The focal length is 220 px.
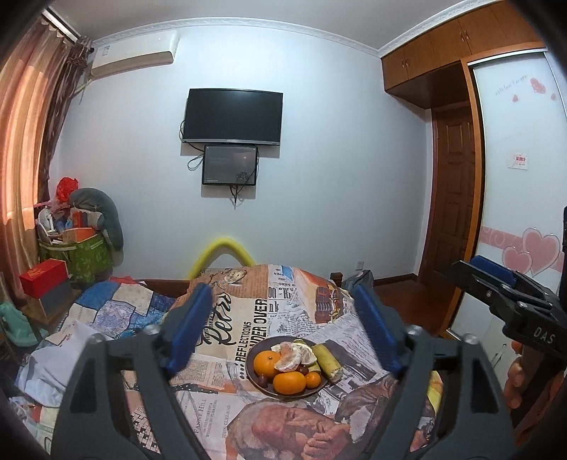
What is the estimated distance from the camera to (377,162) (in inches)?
73.08

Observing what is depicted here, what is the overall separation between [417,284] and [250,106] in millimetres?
2511

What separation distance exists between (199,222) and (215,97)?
3.168ft

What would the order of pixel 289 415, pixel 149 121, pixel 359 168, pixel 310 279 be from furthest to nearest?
pixel 359 168 → pixel 149 121 → pixel 310 279 → pixel 289 415

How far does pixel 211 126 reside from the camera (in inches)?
54.76

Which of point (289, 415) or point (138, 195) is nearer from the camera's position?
point (289, 415)

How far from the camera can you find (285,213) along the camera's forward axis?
68.26 inches

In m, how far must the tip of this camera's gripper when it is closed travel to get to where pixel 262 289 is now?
0.700

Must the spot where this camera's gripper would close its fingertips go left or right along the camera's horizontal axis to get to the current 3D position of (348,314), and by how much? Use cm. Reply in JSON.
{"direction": "right", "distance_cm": 21.7}

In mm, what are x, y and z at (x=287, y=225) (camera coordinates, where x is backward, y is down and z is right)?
(-1763, -21, 32)

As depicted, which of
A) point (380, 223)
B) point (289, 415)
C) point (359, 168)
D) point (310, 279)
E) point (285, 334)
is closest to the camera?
point (289, 415)

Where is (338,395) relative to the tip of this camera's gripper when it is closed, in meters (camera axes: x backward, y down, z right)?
(-0.204, 0.303, 0.110)

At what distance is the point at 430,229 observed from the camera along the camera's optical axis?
6.672ft

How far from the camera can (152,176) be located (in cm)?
141.1

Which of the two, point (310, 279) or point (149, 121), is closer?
point (310, 279)

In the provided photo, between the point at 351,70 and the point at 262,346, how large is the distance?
2.236 metres

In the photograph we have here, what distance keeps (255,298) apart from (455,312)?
1.373m

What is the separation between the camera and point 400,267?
221.4 centimetres

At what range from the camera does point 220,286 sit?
2.638 feet

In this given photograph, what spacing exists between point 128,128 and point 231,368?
180.0 cm

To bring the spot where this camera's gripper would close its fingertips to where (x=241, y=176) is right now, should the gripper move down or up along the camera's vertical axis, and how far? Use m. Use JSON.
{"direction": "up", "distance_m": 0.408}

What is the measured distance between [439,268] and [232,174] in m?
2.232

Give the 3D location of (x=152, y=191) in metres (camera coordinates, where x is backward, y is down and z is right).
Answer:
(-1.432, -0.282, -1.002)

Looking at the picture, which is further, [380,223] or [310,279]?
[380,223]

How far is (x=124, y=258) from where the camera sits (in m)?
1.456

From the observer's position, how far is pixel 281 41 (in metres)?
1.402

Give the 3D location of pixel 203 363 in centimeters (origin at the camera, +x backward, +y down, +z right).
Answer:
(-39.1, 29.9, -17.7)
